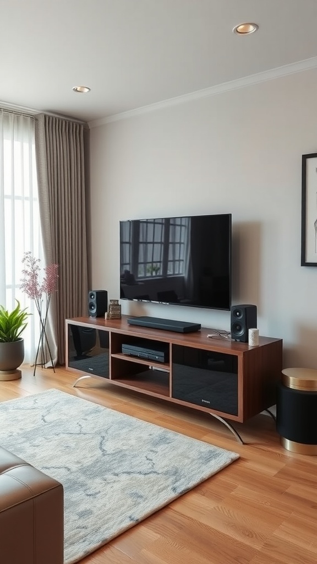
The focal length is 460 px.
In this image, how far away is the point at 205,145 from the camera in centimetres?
374

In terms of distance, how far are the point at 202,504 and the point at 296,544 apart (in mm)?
466

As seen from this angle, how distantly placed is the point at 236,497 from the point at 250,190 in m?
2.15

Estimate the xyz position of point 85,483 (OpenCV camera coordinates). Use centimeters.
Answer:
(-37, 103, 233)

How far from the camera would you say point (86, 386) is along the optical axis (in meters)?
4.04

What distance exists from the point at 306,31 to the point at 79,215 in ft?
9.19

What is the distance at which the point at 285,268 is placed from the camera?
327cm

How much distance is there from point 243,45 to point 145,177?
5.28ft

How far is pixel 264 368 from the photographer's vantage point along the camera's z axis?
9.87 ft

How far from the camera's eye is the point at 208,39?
282cm

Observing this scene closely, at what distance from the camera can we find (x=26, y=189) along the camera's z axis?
14.6ft

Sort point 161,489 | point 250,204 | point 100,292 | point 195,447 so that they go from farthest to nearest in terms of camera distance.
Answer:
point 100,292 > point 250,204 > point 195,447 > point 161,489

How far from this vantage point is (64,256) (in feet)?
15.3

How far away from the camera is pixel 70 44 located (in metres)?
2.91

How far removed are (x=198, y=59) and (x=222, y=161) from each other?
0.80 meters

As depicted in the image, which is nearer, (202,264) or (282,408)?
(282,408)

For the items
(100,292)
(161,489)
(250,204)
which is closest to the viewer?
(161,489)

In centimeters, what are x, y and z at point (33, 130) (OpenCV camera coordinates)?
(-122, -148, 445)

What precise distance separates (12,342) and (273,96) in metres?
3.01

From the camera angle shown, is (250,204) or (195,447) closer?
(195,447)

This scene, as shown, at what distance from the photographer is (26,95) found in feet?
12.9

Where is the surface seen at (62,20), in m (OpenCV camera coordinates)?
(-0.55, -1.49, 2.60)
